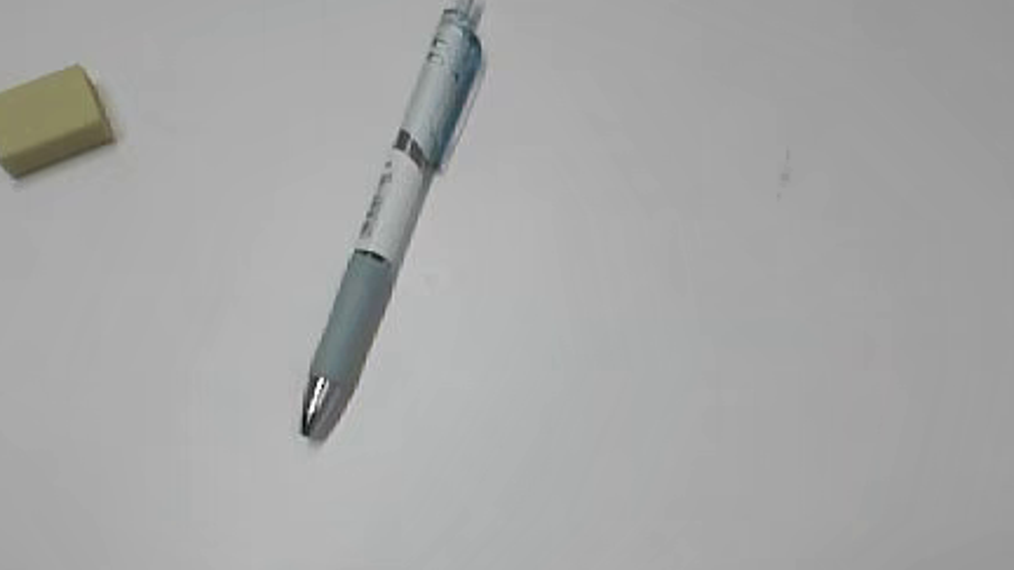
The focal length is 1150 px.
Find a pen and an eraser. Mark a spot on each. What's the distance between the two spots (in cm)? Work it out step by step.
Pen: at (383, 238), depth ~ 32.4 cm
Eraser: at (43, 118), depth ~ 33.1 cm
Offset across the image ~ 10.4 cm
Depth offset = 33.1 - 32.4 = 0.7 cm
Distance = sqrt(offset across the image**2 + depth offset**2) = sqrt(10.4**2 + 0.7**2) = 10.4 cm
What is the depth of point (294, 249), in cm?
33.3
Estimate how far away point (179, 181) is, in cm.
33.8
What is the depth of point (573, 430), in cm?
31.9
